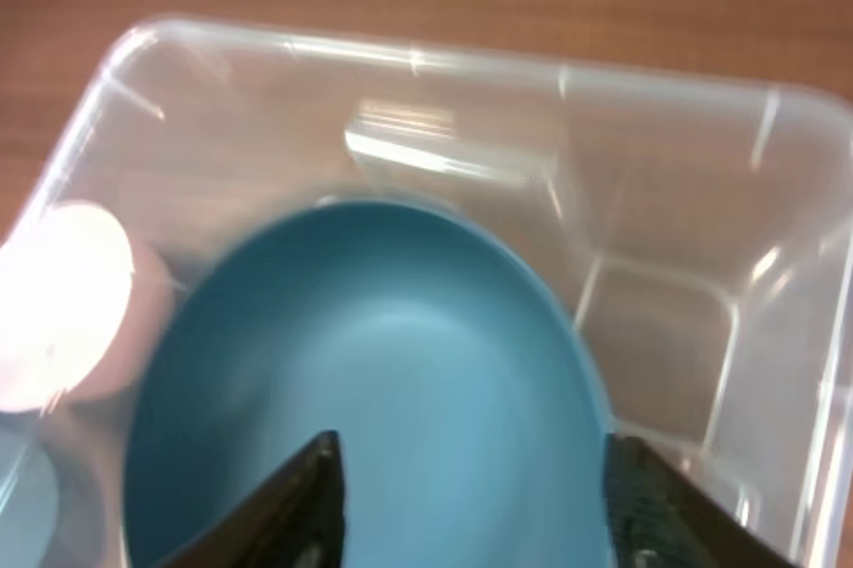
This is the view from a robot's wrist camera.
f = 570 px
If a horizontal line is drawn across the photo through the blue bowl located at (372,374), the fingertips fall below it.
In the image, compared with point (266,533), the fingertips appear higher.
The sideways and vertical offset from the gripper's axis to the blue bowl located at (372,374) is 6 centimeters to the left and 9 centimeters down.
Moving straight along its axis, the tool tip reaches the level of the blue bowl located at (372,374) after 15 centimeters.
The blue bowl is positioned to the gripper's left.
